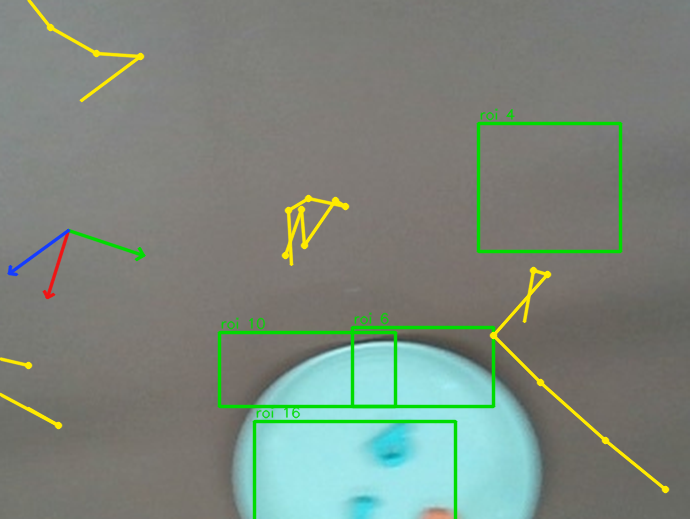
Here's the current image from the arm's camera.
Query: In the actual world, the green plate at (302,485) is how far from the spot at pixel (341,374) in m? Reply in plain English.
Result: Just about 0.089 metres.
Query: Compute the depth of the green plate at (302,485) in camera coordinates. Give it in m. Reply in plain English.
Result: Depth: 0.530 metres.
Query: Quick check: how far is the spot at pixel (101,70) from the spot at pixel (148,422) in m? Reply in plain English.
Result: Looks like 0.233 metres.
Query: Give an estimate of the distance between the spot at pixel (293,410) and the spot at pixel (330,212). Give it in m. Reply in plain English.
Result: About 0.135 metres.
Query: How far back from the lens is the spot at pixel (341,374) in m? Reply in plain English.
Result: Close to 0.509 metres.
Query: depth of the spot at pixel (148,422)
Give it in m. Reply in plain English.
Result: It's roughly 0.530 metres from the lens.
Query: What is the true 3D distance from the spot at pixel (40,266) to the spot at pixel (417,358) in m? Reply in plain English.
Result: Around 0.255 metres.
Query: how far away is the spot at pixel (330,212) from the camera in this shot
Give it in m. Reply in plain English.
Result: 0.491 metres, roughly.
